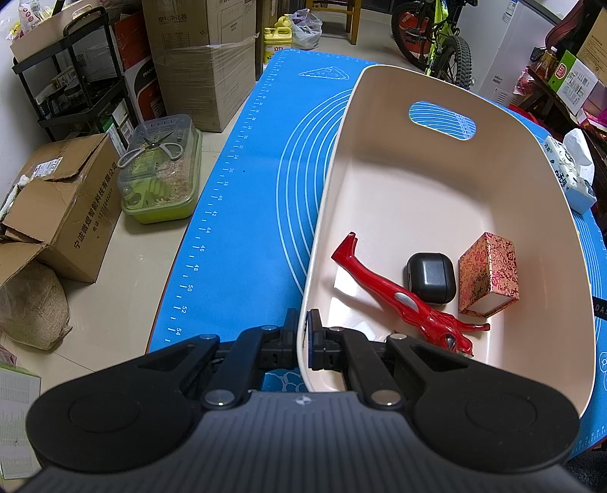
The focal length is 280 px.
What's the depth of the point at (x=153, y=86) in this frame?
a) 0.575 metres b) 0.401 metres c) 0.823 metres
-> c) 0.823 metres
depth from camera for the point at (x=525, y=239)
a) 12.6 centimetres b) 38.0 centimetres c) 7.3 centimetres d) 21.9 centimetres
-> d) 21.9 centimetres
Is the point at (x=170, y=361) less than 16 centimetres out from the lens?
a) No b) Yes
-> b) Yes
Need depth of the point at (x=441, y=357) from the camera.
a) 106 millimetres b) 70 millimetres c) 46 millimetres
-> b) 70 millimetres
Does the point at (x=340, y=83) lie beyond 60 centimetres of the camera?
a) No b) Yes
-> a) No
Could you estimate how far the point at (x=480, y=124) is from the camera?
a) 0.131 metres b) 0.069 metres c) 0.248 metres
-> c) 0.248 metres
